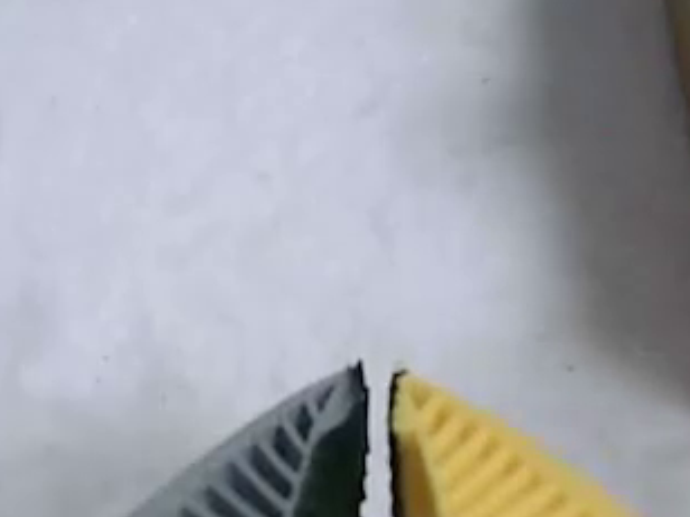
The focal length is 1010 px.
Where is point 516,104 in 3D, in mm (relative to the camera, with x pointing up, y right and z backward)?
(43, 47, -275)

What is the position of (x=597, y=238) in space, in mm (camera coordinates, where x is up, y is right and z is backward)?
(5, 66, -260)

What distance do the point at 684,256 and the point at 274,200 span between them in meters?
0.108

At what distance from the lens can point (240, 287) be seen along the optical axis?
26.5cm

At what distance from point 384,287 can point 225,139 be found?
0.202ft

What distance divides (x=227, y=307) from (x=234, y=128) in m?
0.052

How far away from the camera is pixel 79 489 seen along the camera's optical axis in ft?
0.788

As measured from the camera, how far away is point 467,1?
0.293 meters

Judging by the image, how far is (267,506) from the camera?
108 millimetres

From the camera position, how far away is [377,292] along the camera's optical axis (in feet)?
0.854

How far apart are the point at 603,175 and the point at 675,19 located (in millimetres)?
55

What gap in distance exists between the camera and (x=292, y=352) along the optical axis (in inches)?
10.05

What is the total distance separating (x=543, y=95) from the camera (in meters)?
0.276

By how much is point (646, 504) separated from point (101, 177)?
0.162 meters

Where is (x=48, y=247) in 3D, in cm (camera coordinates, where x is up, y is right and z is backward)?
(0.3, -7.6, -27.0)

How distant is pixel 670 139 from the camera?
0.268 m

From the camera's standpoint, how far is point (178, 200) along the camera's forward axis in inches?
10.72

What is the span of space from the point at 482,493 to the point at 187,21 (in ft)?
0.732
